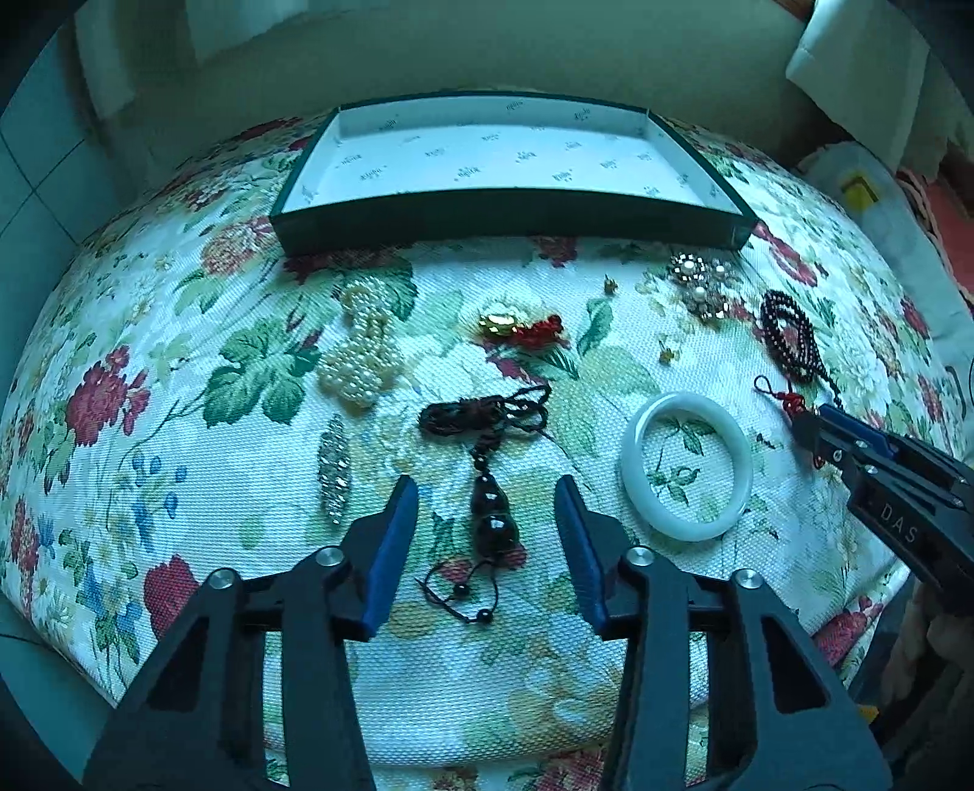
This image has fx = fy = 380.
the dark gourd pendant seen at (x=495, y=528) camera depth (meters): 0.123
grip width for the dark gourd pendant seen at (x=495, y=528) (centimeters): 1.4
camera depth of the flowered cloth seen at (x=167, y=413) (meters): 0.151
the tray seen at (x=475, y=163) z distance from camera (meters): 0.260
